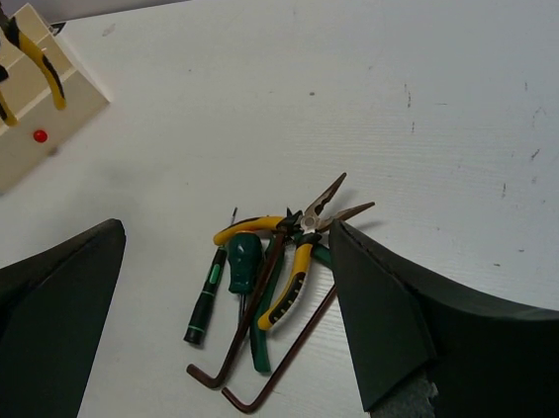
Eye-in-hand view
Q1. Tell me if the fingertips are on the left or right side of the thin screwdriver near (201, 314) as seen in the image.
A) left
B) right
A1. B

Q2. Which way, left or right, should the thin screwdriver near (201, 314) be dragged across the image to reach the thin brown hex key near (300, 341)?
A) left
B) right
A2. B

